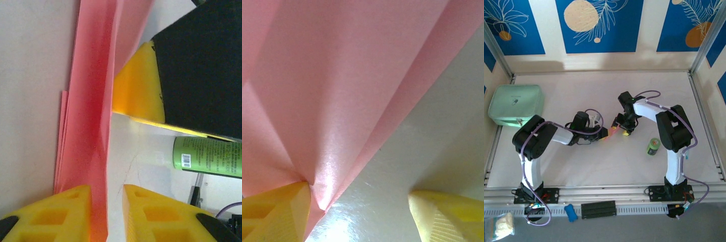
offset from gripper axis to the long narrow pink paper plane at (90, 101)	left 1cm, then up 3cm
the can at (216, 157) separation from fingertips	21cm
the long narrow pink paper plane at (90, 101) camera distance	11cm
